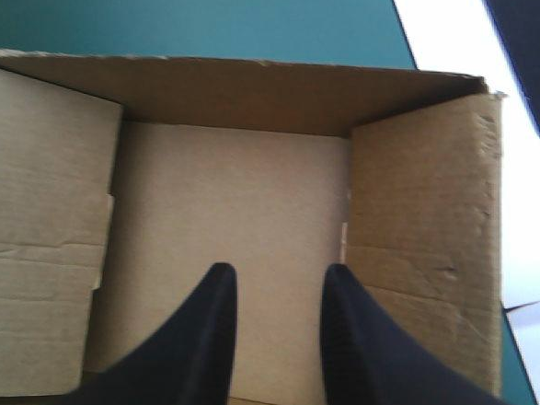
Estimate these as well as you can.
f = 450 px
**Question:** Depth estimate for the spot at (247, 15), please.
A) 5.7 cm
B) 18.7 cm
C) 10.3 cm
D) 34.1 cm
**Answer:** D

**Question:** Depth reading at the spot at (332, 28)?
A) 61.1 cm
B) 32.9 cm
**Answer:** B

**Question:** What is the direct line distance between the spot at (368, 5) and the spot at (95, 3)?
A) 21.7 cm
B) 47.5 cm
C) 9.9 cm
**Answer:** A

